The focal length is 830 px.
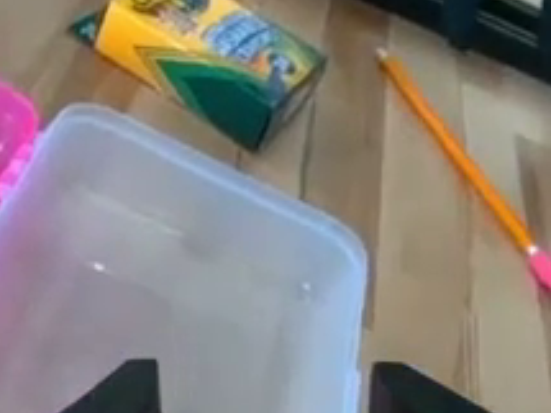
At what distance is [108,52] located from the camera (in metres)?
0.414

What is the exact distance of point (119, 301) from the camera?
304 millimetres

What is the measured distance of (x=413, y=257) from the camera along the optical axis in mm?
401

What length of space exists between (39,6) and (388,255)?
8.57 inches

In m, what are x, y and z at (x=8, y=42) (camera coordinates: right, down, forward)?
(-0.129, -0.079, 0.395)

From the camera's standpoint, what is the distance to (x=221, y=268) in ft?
1.108

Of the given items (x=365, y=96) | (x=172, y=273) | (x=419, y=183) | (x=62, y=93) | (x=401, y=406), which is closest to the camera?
(x=401, y=406)

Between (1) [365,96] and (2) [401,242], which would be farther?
(1) [365,96]

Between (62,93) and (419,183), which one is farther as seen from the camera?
(419,183)

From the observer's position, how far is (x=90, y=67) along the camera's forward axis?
40.7cm

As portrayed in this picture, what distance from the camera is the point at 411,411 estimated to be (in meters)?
0.090

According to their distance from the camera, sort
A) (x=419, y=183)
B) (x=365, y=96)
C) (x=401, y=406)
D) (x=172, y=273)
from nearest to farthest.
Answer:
(x=401, y=406)
(x=172, y=273)
(x=419, y=183)
(x=365, y=96)

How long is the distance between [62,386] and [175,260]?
7.9 centimetres

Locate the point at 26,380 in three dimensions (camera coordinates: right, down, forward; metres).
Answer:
(-0.082, 0.057, 0.264)

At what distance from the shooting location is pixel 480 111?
54.1 centimetres

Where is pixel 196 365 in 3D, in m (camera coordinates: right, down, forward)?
(-0.029, 0.058, 0.297)

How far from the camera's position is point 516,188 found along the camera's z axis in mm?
491

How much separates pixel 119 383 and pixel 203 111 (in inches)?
12.72

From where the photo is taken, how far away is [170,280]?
322mm

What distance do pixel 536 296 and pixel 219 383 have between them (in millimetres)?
195

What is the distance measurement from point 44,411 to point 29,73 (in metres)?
0.183

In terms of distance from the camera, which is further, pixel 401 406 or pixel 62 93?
pixel 62 93

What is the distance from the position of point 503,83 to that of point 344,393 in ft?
1.215
